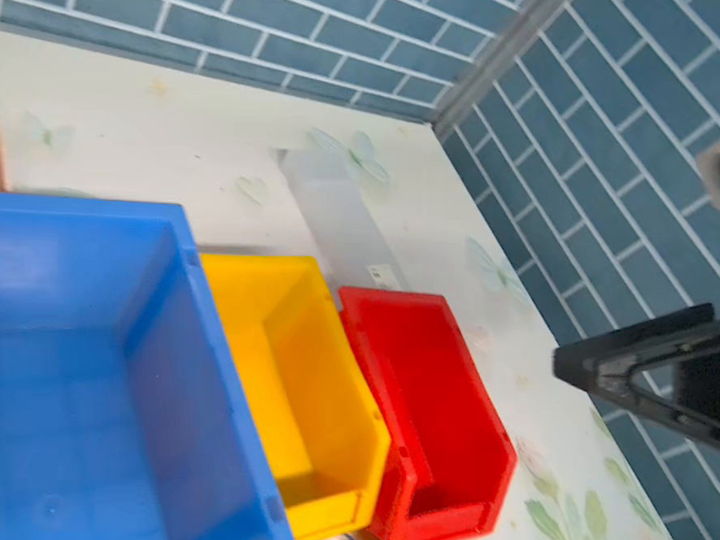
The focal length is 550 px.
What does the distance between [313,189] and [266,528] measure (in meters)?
0.376

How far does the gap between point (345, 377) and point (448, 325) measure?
5.15 inches

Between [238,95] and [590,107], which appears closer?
[238,95]

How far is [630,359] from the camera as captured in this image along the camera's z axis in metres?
0.271

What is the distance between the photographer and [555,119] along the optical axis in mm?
788

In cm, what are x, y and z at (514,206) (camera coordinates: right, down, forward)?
(21.0, -8.0, 82.8)

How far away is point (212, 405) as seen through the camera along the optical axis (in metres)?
0.274

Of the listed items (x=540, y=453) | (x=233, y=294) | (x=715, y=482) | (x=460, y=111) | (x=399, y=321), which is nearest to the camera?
(x=233, y=294)

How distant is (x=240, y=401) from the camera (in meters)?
0.266

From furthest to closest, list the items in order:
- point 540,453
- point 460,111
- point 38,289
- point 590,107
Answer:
point 460,111, point 590,107, point 540,453, point 38,289

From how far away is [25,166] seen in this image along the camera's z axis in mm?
389

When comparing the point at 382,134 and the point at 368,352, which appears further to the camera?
the point at 382,134

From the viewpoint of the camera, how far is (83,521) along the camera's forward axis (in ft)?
0.936

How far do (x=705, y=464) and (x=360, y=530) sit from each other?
47.6 cm

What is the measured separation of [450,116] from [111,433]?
69.9 centimetres

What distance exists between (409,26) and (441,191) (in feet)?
0.658

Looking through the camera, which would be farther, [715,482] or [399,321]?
[715,482]

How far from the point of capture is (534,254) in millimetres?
811

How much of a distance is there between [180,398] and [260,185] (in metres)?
0.290

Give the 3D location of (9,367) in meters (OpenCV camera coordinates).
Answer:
(-0.214, 0.056, 0.303)

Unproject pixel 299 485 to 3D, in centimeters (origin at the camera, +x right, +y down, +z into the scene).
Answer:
(-4.6, 14.7, 38.7)

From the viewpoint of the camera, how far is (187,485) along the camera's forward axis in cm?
29.3

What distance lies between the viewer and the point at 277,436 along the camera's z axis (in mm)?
397
